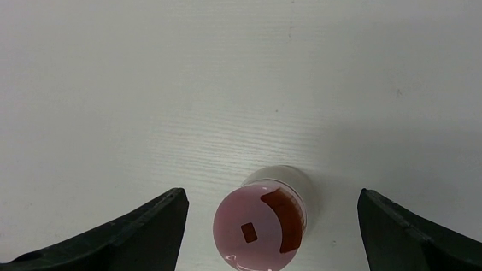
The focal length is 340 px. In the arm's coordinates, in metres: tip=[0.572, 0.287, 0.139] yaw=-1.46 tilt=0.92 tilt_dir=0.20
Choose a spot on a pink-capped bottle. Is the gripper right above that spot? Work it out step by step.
Pink-capped bottle: pixel (258, 229)
Spot straight below the gripper: (277, 189)
Gap right in the picture ≈ -0.010 m
Gap up in the picture ≈ -0.020 m
Picture right, in the arm's axes = (cos(yaw), sin(yaw)) = (cos(-1.46), sin(-1.46)) = (0.111, -0.994)
Picture up, in the arm's axes = (-sin(yaw), cos(yaw)) = (0.994, 0.111)
Move = gap right * picture right + gap up * picture up = -0.010 * (0.111, -0.994) + (-0.020) * (0.994, 0.111) = (-0.021, 0.008) m
Goal = tip + move = (0.572, 0.287) + (-0.021, 0.008) = (0.551, 0.295) m
Distance to move = sqrt((-0.021)^2 + 0.008^2) = 0.022 m
Lined up (within 0.02 m)? 0.022 >= 0.02, so no
